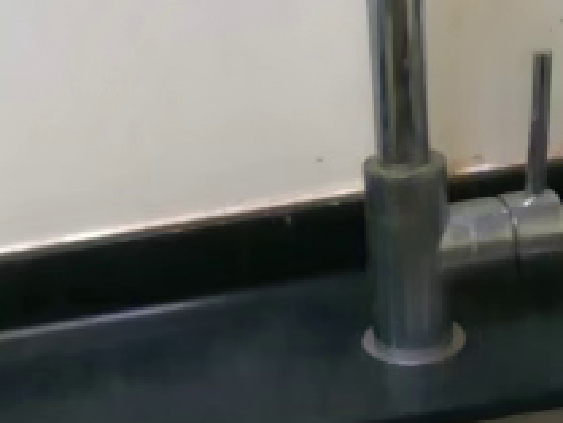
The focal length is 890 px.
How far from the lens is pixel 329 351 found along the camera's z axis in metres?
0.450

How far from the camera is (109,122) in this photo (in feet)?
1.558

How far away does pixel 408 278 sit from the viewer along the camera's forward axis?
0.425 metres

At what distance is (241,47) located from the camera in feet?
1.559

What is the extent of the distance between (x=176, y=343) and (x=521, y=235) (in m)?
0.183

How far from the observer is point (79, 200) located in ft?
1.592

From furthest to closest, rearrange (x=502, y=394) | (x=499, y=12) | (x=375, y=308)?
(x=499, y=12) > (x=375, y=308) > (x=502, y=394)

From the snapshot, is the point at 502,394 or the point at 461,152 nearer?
the point at 502,394

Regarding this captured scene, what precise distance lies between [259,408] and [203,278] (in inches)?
4.34

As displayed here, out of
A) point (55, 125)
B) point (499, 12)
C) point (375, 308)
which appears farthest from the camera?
point (499, 12)

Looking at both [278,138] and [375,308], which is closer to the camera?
[375,308]

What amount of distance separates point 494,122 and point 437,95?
0.128 ft

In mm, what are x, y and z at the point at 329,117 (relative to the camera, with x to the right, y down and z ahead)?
(25, -50, 495)

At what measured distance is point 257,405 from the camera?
0.411 m

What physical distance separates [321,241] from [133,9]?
0.161m

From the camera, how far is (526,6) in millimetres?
512

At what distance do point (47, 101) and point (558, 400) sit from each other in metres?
0.293

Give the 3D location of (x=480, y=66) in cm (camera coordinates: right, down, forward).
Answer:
(10.9, -8.0, 51.8)

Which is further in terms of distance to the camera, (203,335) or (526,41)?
(526,41)

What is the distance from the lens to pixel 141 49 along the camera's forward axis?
0.467m

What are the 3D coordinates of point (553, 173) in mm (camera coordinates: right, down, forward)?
(157, -21, 542)

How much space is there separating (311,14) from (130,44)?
3.75 inches

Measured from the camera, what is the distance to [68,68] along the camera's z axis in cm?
46.3
